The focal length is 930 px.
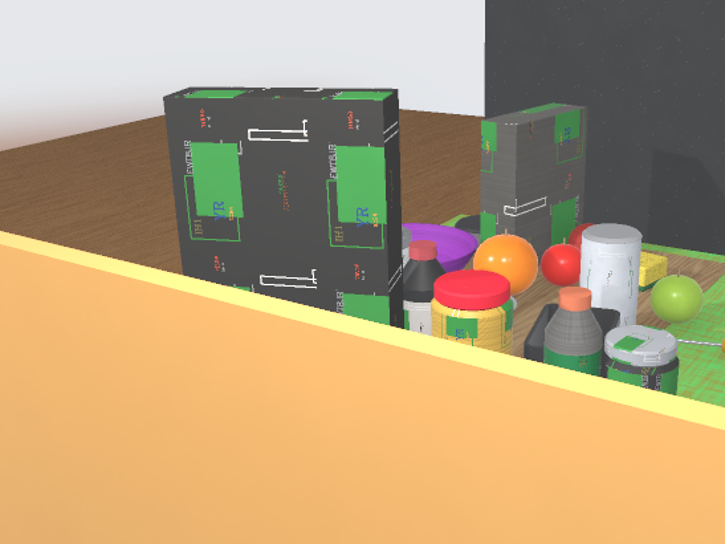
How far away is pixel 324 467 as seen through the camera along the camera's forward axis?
549 mm

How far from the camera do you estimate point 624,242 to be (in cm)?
102.1

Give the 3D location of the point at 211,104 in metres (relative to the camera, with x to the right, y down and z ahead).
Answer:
(-0.131, -0.145, 0.814)

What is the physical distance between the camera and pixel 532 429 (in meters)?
0.452

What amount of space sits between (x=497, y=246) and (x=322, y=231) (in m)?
0.404

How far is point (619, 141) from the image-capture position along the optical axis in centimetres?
146.9

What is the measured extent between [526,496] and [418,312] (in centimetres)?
52.3

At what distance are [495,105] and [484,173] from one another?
0.358 metres

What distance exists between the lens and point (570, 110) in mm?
1282

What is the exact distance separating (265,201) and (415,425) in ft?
1.253

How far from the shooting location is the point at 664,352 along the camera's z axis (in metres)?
0.808

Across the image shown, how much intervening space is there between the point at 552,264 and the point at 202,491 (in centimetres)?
69.4

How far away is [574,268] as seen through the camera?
119.9cm

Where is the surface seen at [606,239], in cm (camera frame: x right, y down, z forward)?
(27.0, -3.6, 102.5)

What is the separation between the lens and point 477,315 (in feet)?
2.627

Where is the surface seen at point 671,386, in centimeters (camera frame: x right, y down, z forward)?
(27.4, 10.2, 82.1)

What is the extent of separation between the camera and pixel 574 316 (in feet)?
2.788
